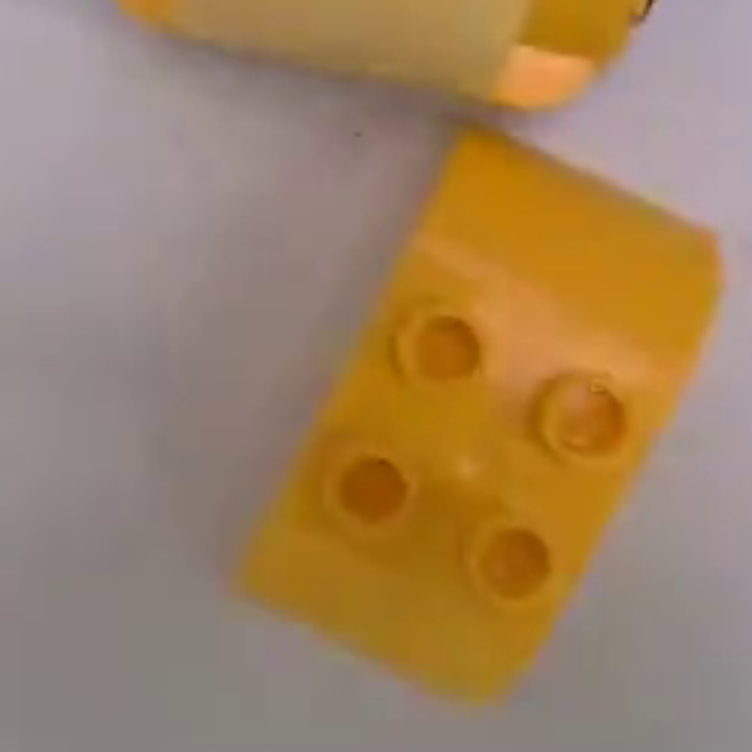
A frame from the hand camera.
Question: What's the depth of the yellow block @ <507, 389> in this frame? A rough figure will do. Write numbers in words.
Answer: Five inches

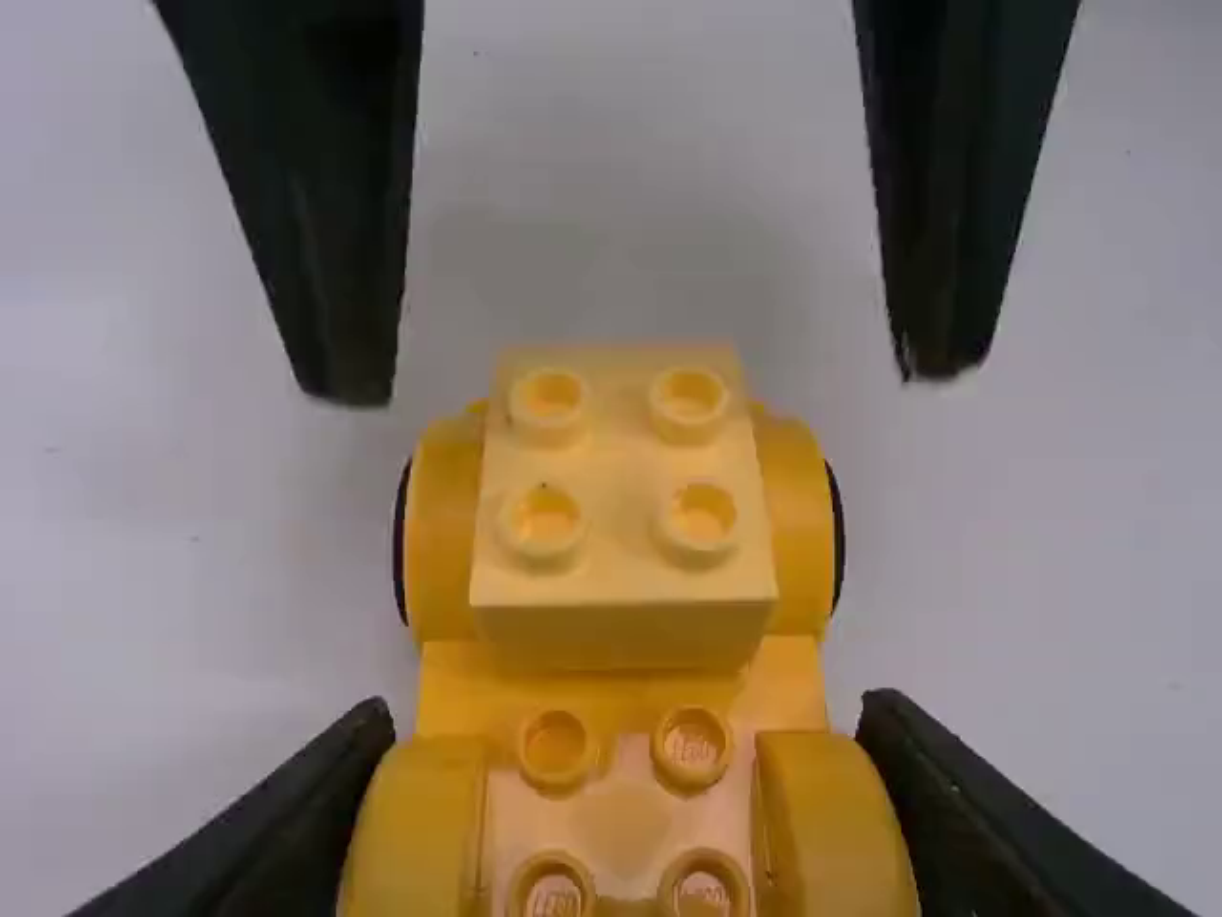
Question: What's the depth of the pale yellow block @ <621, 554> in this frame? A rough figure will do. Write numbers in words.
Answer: Three inches

